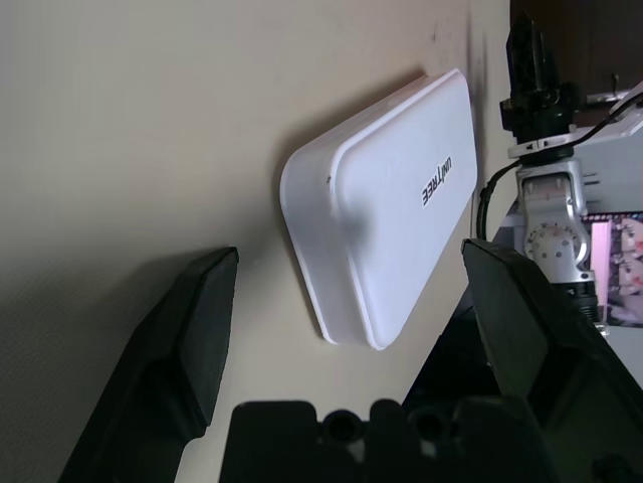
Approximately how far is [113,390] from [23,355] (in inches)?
1.04

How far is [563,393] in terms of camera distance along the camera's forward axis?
0.076 metres

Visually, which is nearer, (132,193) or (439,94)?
(132,193)

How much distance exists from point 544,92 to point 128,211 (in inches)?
15.06

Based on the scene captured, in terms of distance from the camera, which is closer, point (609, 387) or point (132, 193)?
point (609, 387)

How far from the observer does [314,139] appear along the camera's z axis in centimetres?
16.1

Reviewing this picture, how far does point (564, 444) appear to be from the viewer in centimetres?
7.6

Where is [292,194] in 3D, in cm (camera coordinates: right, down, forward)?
(-1.0, -1.7, 14.0)

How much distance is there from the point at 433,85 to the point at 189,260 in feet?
0.557

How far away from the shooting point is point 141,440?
0.070 metres

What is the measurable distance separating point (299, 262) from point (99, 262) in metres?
0.076

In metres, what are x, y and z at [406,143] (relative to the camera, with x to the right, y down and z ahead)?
(0.037, -0.044, 0.174)

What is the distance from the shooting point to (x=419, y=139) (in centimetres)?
18.7

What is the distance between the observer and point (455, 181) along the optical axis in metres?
0.251

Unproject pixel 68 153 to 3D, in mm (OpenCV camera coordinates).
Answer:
(-55, -19, 85)

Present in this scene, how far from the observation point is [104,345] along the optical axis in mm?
94

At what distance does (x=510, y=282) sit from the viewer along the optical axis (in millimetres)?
92

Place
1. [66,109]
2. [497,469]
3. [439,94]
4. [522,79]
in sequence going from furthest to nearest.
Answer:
[522,79]
[439,94]
[66,109]
[497,469]

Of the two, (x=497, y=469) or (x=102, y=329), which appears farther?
(x=102, y=329)

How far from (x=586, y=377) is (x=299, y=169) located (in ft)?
0.329

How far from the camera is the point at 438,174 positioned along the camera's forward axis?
21.6 centimetres

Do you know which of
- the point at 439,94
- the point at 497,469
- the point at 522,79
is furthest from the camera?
the point at 522,79
